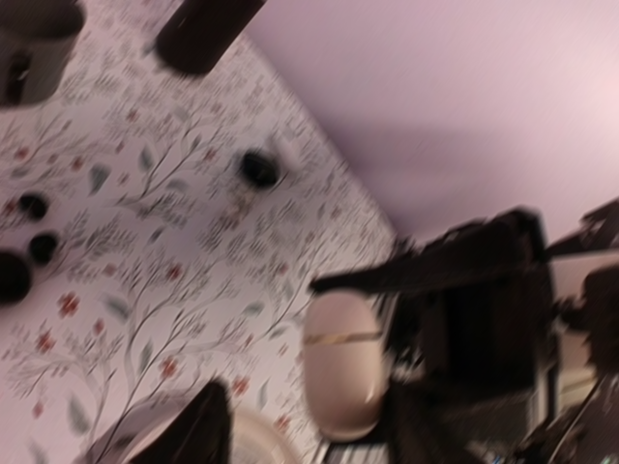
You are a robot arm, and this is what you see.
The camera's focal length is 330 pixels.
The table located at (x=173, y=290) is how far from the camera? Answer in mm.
I'd estimate 277 millimetres.
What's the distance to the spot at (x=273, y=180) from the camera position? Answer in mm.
Looks like 428 millimetres.
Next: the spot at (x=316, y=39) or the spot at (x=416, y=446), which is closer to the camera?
the spot at (x=416, y=446)
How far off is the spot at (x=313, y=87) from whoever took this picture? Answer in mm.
642 millimetres from the camera.
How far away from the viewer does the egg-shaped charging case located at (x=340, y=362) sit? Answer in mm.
79 millimetres from the camera.
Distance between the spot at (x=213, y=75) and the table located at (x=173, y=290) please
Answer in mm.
342 millimetres or so.
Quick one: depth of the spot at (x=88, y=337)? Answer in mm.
It's roughly 202 millimetres from the lens.
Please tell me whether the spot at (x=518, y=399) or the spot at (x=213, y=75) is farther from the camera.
The spot at (x=213, y=75), it's more distant.
